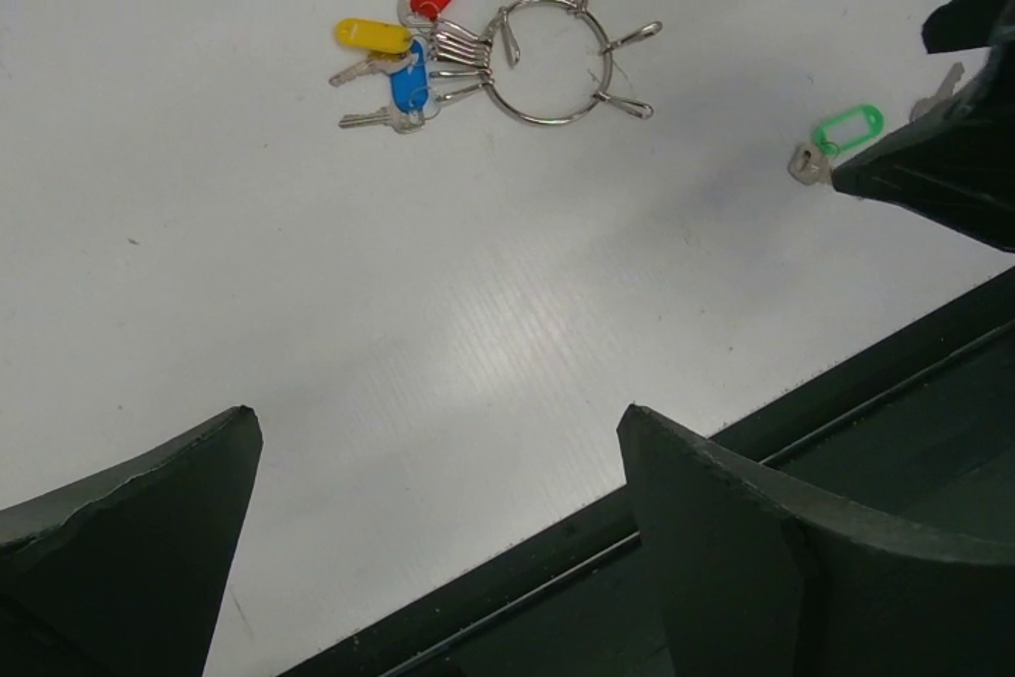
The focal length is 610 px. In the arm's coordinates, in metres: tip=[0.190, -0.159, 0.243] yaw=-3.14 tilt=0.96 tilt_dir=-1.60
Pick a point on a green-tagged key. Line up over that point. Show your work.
Green-tagged key: at (853, 127)
Where the gripper would land: (430, 404)
Offset right in the image ≈ 0.271 m
Offset up in the image ≈ 0.179 m
Image right, in the arm's axes = (cos(yaw), sin(yaw)) = (cos(-3.14), sin(-3.14)) = (-1.000, -0.002)
Image up, in the arm's axes = (-sin(yaw), cos(yaw)) = (0.002, -1.000)
Move = offset right · image right + offset up · image up = 0.271 · (-1.000, -0.002) + 0.179 · (0.002, -1.000) = (-0.271, -0.180) m
New position = tip + move = (0.190, -0.159) + (-0.271, -0.180) = (-0.081, -0.339) m
Distance to move = √((-0.271)² + (-0.180)²) = 0.325 m
Lined up before the move (within 0.02 m)? 0.325 ≥ 0.02, so no
